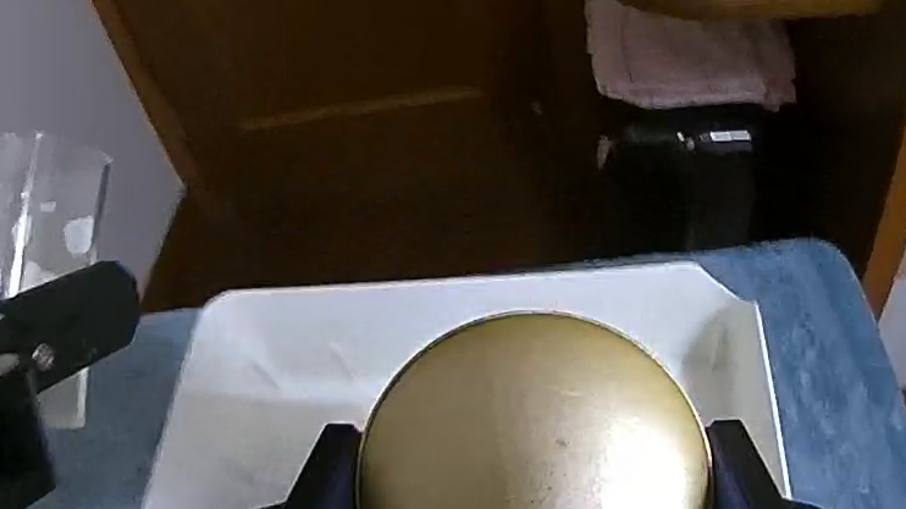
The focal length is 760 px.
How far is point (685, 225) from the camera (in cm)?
112.8
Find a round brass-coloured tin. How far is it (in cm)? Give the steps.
Position in the image: (535, 464)
Edge pixels: (358, 487), (710, 487)
Size in pixels = 710 − 358 = 352 px
Real size ≈ 4.9 cm
Depth = focal length × real size / size in pixels = 760 × 4.9 / 352 = 10.6 cm
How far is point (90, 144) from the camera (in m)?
1.20
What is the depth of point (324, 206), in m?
1.54
